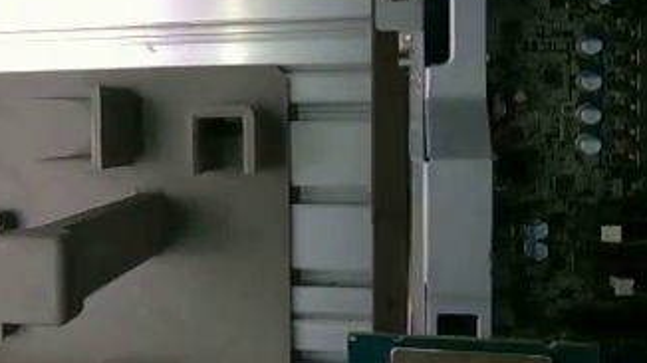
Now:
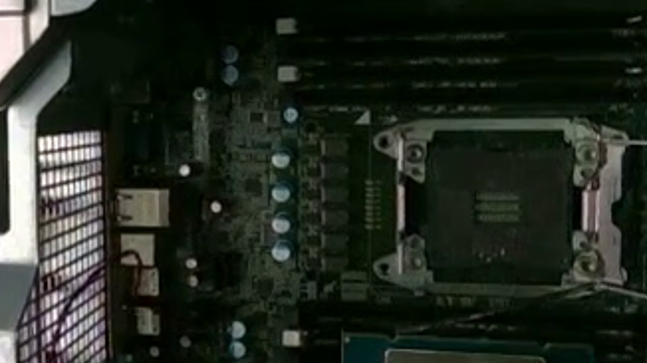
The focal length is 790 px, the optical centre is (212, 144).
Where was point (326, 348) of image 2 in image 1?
[638, 248]
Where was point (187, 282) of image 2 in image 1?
hidden
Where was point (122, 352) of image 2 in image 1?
hidden
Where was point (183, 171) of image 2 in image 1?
hidden
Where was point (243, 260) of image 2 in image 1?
[539, 157]
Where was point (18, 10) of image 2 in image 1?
out of view
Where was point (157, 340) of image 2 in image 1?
hidden
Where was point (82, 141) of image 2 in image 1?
hidden
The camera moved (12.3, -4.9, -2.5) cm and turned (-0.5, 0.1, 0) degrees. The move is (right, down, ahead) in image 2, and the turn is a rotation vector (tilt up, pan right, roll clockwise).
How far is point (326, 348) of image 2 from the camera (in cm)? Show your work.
Same point in image 1: (638, 248)
Lens distortion: small
With the camera's turn undone = (638, 248) rotated by (0.5, -0.1, 0) degrees = (636, 241)
Parallax in x = 636 - 326 = 310 px
Pixels from centre = 636 - 212 = 424 px
Depth = (focal length * move right - pixels from centre * move ahead) / parallax = (790 * 12.3 - 424 * (-2.5)) / 310 = (9717 - (-1060)) / 310 = 10777 / 310 = 34.8 cm
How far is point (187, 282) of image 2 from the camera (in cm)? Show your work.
Same point in image 1: hidden, so can't triangulate
Estimated depth: about 35.4 cm
